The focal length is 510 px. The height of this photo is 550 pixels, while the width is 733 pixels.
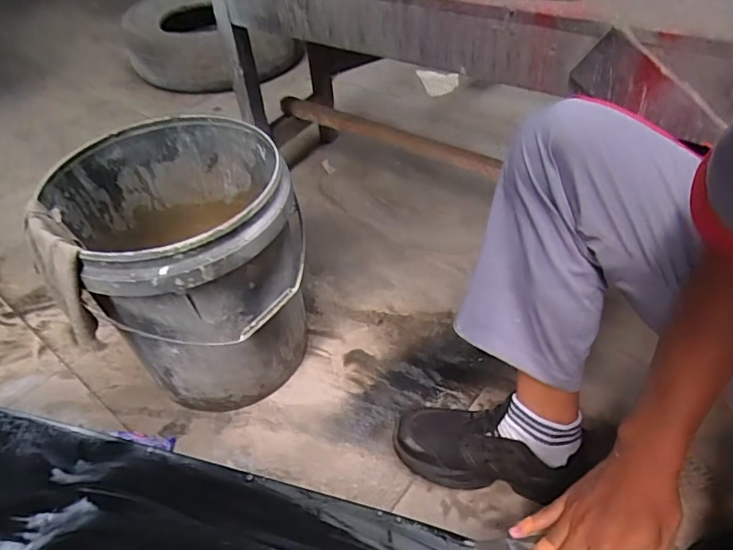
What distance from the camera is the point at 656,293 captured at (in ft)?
1.618

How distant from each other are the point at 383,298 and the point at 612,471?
23.44 inches

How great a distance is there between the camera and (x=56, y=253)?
57.3cm

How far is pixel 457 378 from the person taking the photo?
2.762 ft

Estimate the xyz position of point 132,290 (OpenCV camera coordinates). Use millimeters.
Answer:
(-264, 18, 580)

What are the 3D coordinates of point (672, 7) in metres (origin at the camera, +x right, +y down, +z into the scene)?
(0.365, -0.318, 0.591)

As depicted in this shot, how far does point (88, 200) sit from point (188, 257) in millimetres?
274

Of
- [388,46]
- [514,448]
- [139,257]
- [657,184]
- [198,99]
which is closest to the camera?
[657,184]

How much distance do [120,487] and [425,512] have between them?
39.1 cm

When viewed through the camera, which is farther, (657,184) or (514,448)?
(514,448)

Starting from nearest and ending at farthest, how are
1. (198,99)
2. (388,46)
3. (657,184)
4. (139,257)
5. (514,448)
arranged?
(657,184)
(139,257)
(514,448)
(388,46)
(198,99)

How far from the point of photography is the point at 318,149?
54.29 inches

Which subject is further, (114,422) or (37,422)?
(114,422)

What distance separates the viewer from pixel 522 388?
63.9 cm

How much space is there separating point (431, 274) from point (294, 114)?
53.9 centimetres

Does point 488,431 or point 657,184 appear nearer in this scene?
point 657,184

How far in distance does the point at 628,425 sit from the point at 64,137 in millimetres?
1575

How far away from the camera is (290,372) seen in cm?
86.0

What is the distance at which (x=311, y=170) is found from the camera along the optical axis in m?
1.309

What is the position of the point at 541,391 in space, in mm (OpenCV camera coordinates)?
(223, 147, 634)

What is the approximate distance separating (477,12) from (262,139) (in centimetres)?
33.9

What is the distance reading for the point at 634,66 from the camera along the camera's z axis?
592mm

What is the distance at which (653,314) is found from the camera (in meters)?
0.508
